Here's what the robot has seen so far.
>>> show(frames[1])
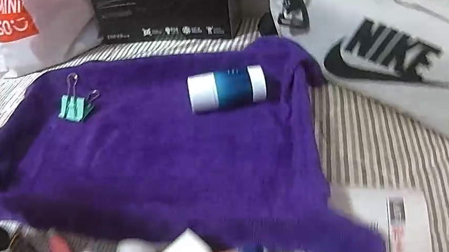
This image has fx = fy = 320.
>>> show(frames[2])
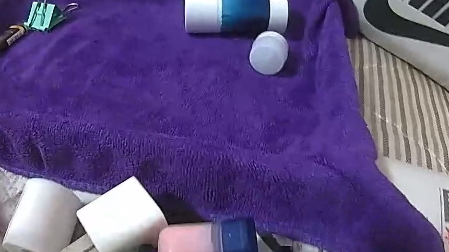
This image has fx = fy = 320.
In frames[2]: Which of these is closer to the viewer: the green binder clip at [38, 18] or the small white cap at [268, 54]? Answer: The small white cap, I think.
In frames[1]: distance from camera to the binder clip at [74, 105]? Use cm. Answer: Looks like 34.4 centimetres.
